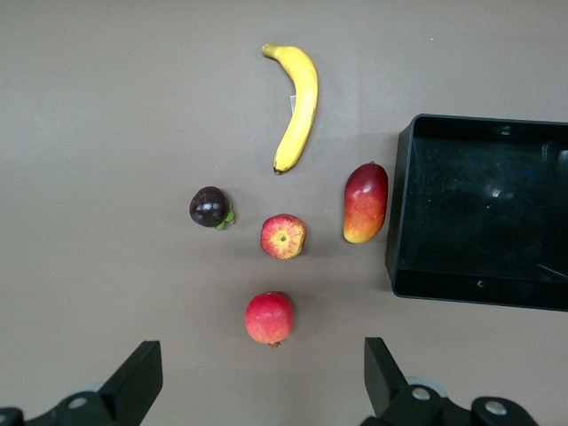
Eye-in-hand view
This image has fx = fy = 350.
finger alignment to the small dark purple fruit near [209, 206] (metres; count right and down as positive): [-0.103, -0.047]
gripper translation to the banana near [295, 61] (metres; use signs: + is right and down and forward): [+0.022, -0.254, +0.348]
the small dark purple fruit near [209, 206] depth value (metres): 0.505
